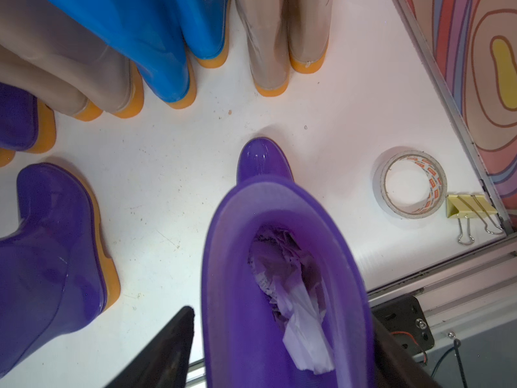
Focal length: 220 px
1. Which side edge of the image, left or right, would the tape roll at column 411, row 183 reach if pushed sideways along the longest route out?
Left
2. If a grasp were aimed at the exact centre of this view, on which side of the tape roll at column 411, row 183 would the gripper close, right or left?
Left
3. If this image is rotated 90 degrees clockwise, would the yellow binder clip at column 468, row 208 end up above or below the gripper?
Below
